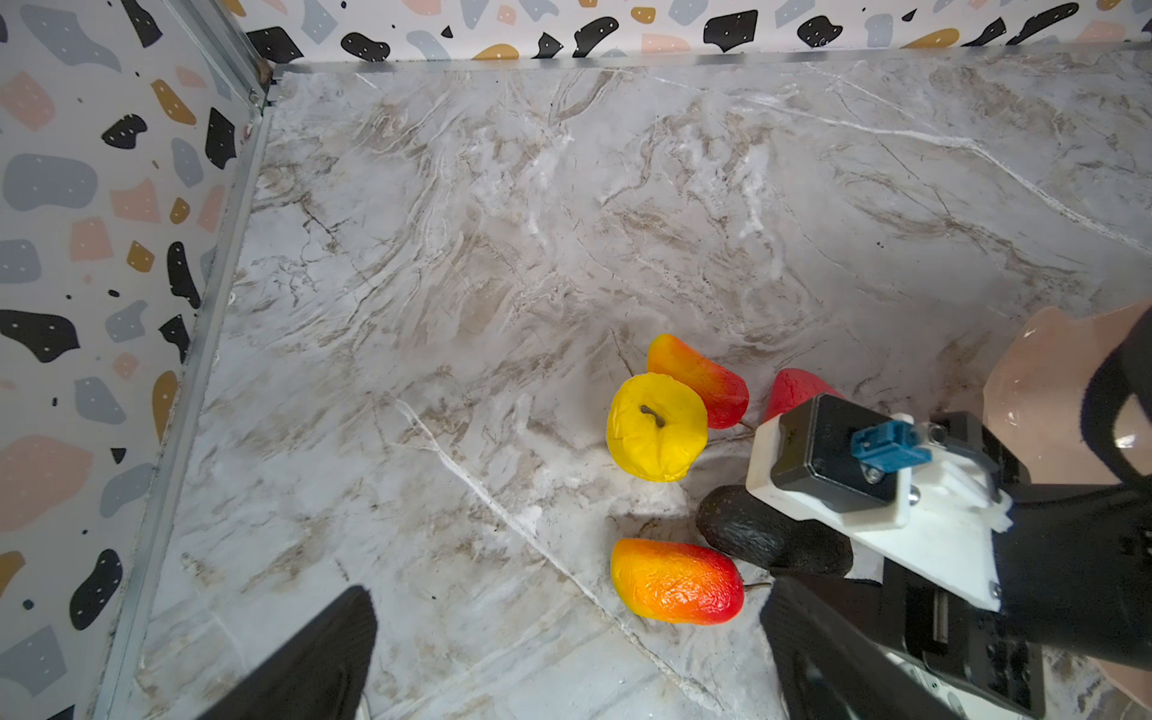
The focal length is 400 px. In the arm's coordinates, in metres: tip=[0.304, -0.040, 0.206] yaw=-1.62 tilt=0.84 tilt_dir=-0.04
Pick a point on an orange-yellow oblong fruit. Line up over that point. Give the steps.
Orange-yellow oblong fruit: at (678, 583)
Spot straight below the gripper: (565, 569)
Gap right in the picture ≈ 0.067 m
Gap up in the picture ≈ -0.006 m
Picture right, in the arm's axes = (cos(yaw), sin(yaw)) = (cos(-1.62), sin(-1.62)) = (-0.049, -0.999)
Picture up, in the arm's axes = (-sin(yaw), cos(yaw)) = (0.999, -0.049)
Move = gap right * picture right + gap up * picture up = 0.067 * (-0.049, -0.999) + (-0.006) * (0.999, -0.049) = (-0.009, -0.067) m
New position = tip + move = (0.304, -0.040) + (-0.009, -0.067) = (0.295, -0.107) m
Length of the move = sqrt((-0.009)^2 + (-0.067)^2) = 0.068 m
Lined up already (within 0.02 m)? 0.068 >= 0.02, so no
